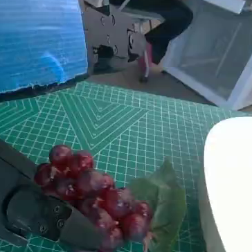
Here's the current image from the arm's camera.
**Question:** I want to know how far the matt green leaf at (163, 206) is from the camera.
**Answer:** around 23.3 centimetres

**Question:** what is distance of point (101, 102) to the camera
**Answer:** around 34.5 centimetres

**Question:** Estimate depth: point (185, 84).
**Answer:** around 193.2 centimetres

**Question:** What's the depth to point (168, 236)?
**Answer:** around 21.6 centimetres

